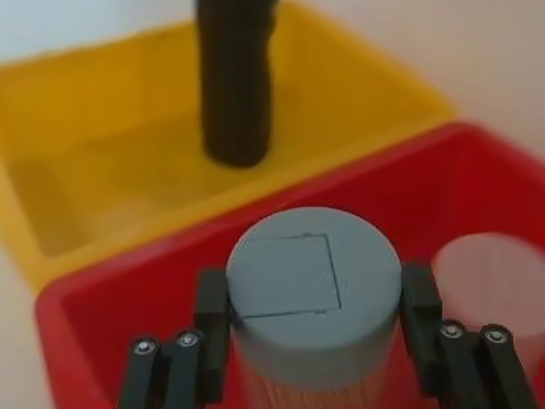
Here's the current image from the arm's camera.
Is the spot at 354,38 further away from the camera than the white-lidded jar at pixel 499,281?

Yes.

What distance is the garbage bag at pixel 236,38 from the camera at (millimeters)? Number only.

343

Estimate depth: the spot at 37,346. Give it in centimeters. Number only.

30.8

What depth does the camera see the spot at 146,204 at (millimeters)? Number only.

379

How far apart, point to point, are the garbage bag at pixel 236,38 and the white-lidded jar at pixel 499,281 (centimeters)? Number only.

19.3

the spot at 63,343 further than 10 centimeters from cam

Yes.

